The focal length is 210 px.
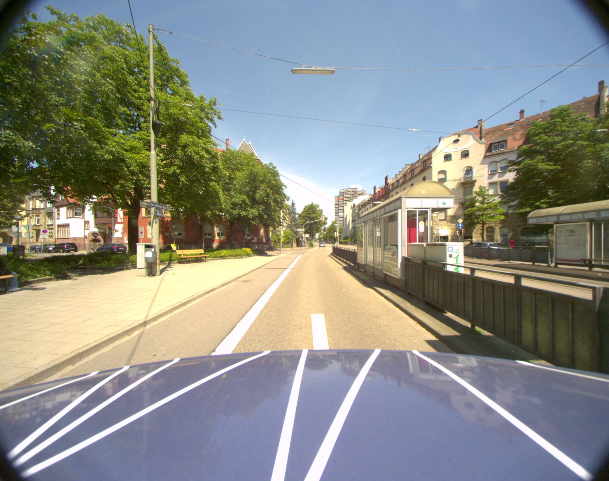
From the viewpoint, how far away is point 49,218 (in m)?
44.8

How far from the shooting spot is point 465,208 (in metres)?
36.6

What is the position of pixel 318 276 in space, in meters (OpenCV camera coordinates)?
(0.60, 1.57, 10.02)

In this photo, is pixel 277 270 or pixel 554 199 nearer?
pixel 277 270

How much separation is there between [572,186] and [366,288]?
24.7 meters

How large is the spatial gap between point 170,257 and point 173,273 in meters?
3.17

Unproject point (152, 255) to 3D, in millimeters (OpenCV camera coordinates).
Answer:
(-5938, 490, 8281)

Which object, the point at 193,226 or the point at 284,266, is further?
the point at 193,226

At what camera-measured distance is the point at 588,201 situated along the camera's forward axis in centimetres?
1599

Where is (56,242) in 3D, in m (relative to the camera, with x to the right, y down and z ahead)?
(-50.64, -0.19, 43.41)

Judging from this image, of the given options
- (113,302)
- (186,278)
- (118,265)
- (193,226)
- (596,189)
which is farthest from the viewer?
(193,226)

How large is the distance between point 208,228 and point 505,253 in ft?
119

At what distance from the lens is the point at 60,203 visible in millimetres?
42252

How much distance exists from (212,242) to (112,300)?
3139cm

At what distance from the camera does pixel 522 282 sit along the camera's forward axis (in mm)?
8130

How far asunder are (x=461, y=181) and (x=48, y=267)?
4667 cm

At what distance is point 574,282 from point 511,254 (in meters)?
5.41

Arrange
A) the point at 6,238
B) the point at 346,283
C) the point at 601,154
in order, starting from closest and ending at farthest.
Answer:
the point at 346,283 → the point at 601,154 → the point at 6,238

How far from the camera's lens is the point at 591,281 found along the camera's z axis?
7750 millimetres

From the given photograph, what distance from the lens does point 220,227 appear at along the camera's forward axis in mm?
36555

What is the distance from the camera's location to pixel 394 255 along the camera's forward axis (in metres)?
5.97

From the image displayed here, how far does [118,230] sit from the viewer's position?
136 feet

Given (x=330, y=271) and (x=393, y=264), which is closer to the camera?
(x=393, y=264)
